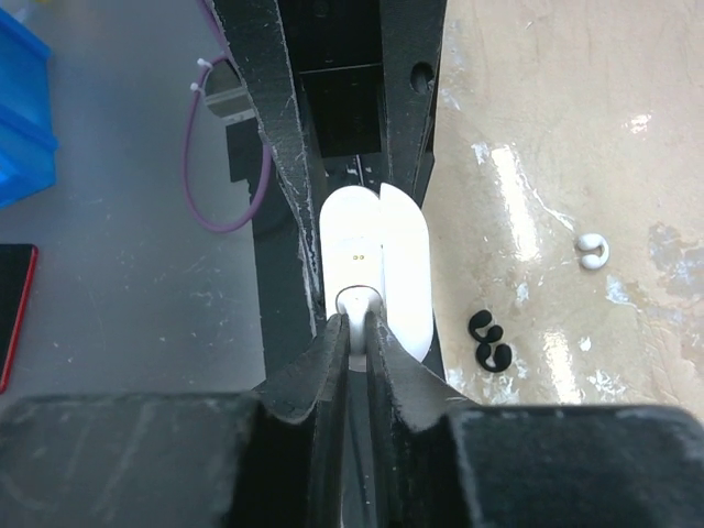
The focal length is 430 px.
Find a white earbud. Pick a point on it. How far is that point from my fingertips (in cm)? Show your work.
Where the fingertips would meet: pixel (356, 322), depth: about 14.9 cm
White earbud: pixel (592, 241), depth: about 33.6 cm
Ahead = object depth - fingertip depth = 33.6 - 14.9 = 18.7 cm
Right of the fingertips: about 18.2 cm
Down from the fingertips: about -4.1 cm
Distance = sqrt(ahead^2 + right^2 + down^2) = sqrt(18.7^2 + 18.2^2 + (-4.1)^2) = 26.4 cm
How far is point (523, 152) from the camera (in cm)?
37.2
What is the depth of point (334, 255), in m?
0.15
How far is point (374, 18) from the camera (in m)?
0.15
